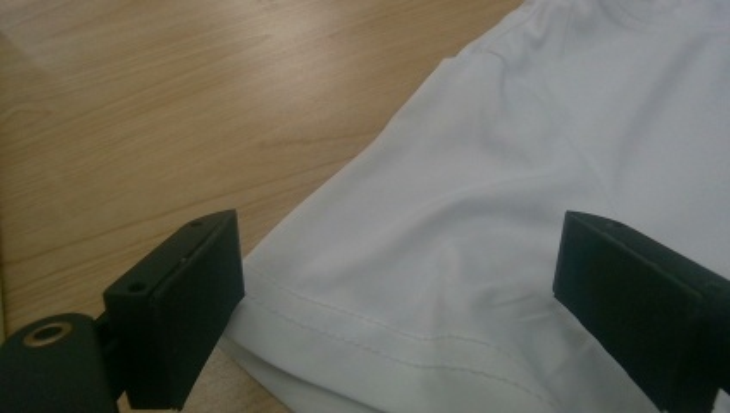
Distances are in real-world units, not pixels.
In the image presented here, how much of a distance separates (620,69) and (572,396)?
0.129 m

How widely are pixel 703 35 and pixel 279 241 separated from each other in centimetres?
19.5

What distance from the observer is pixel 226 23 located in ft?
0.558

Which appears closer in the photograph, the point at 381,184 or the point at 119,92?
the point at 381,184

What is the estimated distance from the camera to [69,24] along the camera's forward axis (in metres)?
0.172

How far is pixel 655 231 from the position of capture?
0.377 feet

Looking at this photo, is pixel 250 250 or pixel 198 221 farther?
pixel 250 250

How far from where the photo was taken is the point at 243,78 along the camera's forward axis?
0.152 meters

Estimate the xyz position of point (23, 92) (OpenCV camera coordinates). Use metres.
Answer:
(-0.139, -0.047, 0.151)

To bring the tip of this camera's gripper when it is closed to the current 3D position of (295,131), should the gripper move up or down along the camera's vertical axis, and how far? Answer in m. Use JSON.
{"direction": "up", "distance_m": 0.035}

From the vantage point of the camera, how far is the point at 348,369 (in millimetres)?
97

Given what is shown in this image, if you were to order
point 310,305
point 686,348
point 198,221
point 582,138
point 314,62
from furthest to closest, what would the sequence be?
point 314,62
point 582,138
point 310,305
point 198,221
point 686,348

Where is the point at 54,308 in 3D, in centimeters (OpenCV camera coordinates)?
(-8.9, 2.9, 10.7)

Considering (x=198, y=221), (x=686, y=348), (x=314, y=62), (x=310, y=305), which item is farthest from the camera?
(x=314, y=62)

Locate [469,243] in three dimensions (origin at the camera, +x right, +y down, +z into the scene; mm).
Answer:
(32, 11, 114)

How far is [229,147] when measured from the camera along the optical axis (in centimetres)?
13.4

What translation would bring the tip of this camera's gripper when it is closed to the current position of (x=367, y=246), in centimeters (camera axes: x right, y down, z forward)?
(-0.9, 0.5, 0.1)

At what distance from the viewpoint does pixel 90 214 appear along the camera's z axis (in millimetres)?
122

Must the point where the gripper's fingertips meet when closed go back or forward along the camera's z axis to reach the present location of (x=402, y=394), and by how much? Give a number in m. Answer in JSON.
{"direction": "back", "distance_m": 0.019}

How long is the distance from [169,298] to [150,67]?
0.134 metres

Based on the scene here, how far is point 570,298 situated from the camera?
87mm

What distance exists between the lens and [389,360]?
98mm

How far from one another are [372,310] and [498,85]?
0.101 m

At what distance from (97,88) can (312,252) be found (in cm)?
11.8

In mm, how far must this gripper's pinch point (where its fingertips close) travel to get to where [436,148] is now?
37

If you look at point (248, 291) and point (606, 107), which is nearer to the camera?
point (248, 291)
